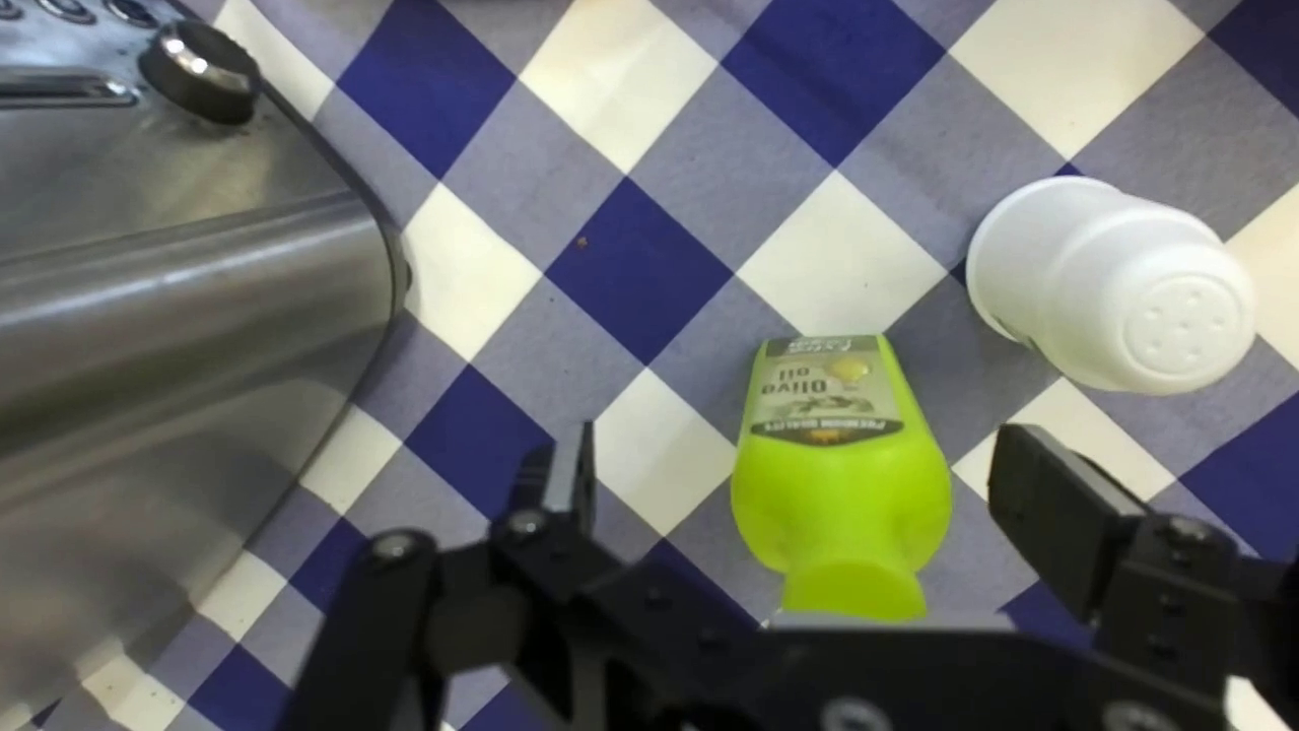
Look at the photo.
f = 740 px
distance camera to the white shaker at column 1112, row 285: 14.0 cm.
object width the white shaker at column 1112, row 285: 4.0 cm.
